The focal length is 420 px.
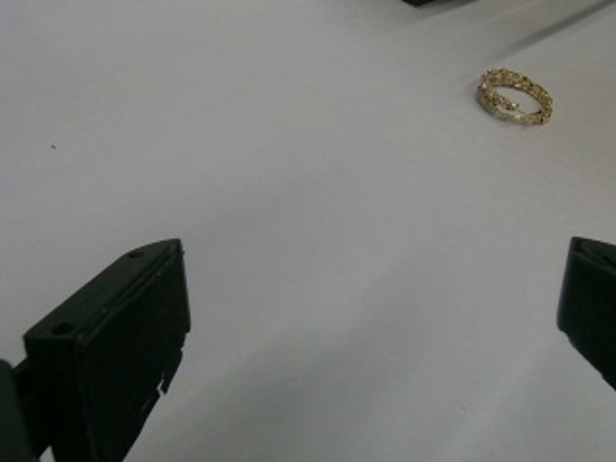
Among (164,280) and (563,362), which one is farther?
(563,362)

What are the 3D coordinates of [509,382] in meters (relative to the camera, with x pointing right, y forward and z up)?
(0.065, 0.131, -0.049)

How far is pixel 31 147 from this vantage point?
0.618 feet

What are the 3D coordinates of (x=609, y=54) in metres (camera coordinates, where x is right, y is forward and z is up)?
(0.218, 0.290, 0.128)

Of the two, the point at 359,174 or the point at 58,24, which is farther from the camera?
the point at 58,24

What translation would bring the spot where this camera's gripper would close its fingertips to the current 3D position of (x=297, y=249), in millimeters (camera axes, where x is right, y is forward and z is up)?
(-19, 48, -1)

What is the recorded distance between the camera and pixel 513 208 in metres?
0.182

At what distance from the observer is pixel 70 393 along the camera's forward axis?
5.7 cm

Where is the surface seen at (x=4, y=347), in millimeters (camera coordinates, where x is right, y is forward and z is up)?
(-92, 130, -35)

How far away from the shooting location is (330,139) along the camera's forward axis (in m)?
0.205

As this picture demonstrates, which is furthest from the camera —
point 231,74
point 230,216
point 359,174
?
point 231,74

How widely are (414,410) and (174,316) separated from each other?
80 millimetres

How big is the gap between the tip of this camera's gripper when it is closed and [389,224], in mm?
63

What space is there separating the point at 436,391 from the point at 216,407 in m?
0.066

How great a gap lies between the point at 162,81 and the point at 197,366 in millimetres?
164

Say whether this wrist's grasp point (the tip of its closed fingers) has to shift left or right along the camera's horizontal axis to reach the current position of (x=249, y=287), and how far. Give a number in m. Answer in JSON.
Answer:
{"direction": "left", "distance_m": 0.036}

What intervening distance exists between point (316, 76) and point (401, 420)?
0.628ft

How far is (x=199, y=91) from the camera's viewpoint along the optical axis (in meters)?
0.224

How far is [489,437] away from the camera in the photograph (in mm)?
119

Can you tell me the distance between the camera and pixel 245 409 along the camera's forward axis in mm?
121

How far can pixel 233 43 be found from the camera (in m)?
0.260

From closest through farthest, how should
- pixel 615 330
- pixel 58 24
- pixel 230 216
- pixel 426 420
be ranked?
1. pixel 615 330
2. pixel 426 420
3. pixel 230 216
4. pixel 58 24

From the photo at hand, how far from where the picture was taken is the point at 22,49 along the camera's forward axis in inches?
9.48

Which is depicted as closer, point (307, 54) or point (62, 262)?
point (62, 262)

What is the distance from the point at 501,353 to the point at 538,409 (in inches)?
0.76

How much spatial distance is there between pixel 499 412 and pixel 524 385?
0.014m

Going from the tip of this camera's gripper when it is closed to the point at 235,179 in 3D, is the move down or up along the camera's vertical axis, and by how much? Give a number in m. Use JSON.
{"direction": "up", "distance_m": 0.029}
